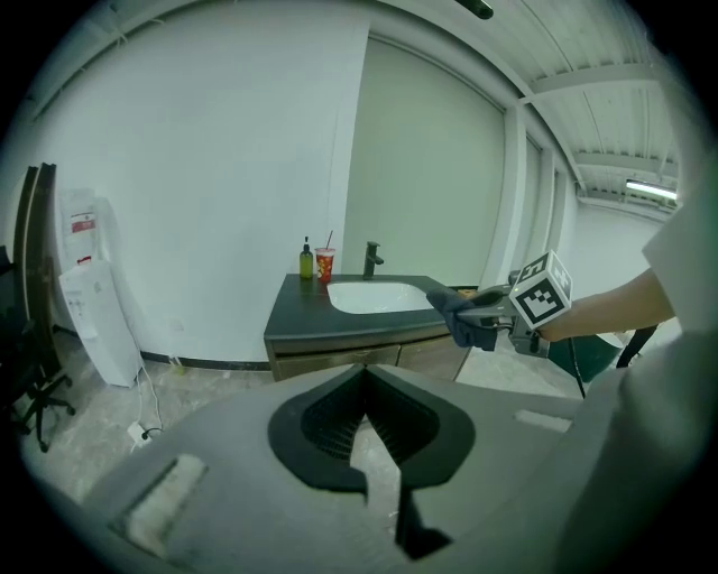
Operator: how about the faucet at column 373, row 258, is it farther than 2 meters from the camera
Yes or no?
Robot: no
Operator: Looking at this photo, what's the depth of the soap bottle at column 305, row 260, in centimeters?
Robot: It's 68.3 centimeters away.
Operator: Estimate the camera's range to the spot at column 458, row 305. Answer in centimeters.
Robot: I'd estimate 30.1 centimeters.
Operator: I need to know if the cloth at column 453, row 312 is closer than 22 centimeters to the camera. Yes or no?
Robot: no
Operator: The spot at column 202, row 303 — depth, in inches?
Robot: That's 28.9 inches.
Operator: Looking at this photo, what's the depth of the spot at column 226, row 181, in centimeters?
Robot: Its depth is about 58.9 centimeters.
